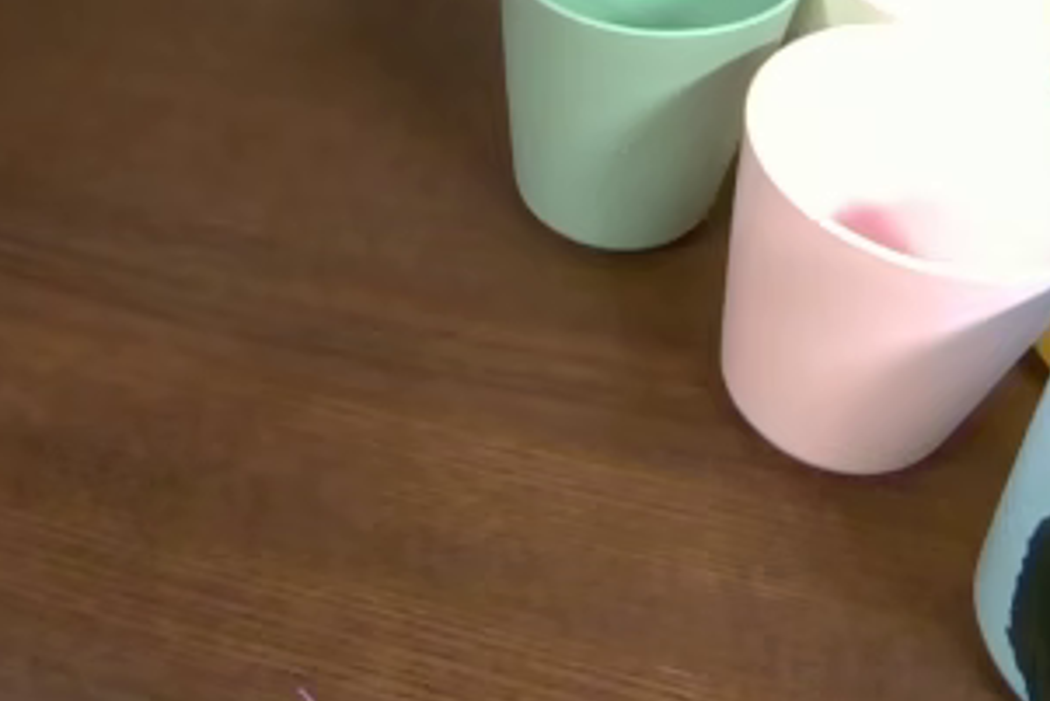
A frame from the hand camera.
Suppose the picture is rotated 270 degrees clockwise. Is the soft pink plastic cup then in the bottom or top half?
top

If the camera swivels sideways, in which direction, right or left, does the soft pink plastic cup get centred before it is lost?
right

